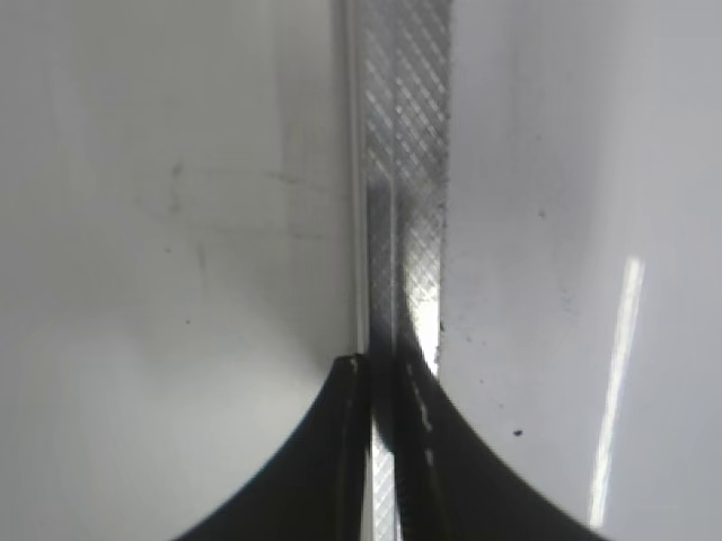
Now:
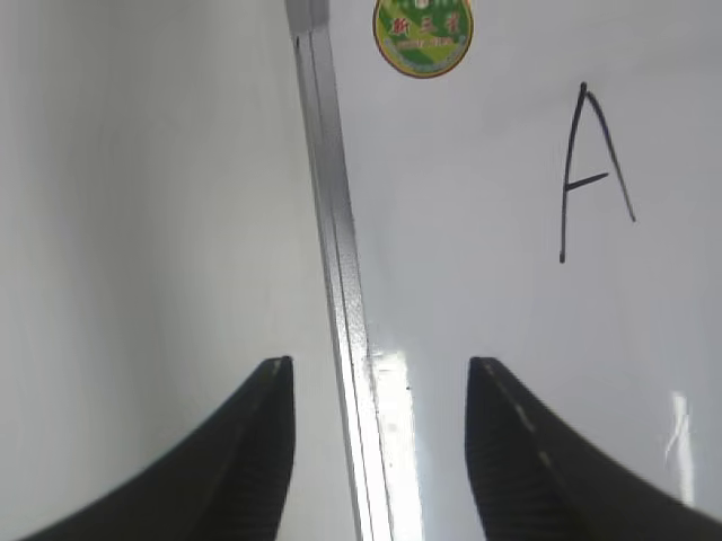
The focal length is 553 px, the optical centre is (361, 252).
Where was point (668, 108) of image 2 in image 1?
out of view
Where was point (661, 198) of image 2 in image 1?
out of view
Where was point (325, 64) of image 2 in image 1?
out of view
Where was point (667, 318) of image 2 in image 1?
out of view
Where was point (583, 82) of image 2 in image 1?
out of view
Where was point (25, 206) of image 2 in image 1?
out of view
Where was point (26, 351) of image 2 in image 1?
out of view
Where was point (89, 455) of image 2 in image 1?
out of view
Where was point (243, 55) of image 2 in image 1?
out of view
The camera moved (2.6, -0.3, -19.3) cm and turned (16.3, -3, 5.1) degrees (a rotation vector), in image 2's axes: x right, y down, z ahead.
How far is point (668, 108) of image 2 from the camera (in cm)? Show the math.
In image 1: out of view, so can't triangulate
Depth ≈ 31.9 cm
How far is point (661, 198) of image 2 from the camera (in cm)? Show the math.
In image 1: out of view, so can't triangulate
Depth ≈ 32.3 cm
